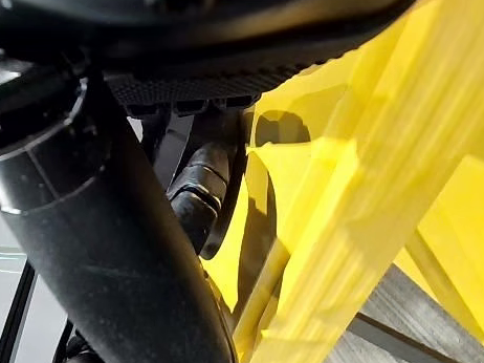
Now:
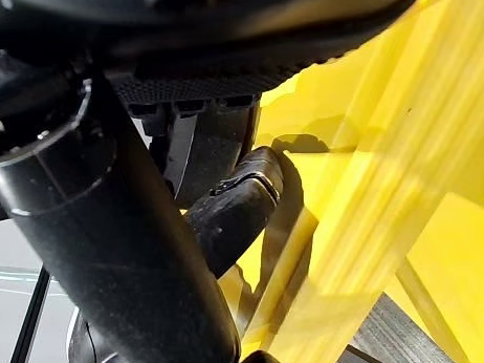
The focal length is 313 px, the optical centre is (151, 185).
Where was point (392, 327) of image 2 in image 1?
[392, 295]
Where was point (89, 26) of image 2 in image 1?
on the gripper
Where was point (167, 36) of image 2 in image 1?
on the gripper
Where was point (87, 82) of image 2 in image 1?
on the gripper
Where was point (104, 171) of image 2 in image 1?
on the gripper
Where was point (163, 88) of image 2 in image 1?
on the gripper
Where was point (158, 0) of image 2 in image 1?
on the gripper
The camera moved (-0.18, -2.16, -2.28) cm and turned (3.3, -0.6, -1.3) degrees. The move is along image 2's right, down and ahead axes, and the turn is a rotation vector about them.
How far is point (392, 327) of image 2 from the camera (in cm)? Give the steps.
Match in image 1: (392, 295)
Lens distortion: small
With the camera's turn undone = (392, 295) rotated by (-3.3, 0.6, 1.3) degrees = (400, 322)
Disparity in x = 400 - 392 = 8 px, too small to triangulate
Depth by eye ≈ 67.4 cm
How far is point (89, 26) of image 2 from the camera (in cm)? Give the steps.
Match in image 1: it moves with the camera, so can't triangulate
Depth by eye ≈ 4.7 cm
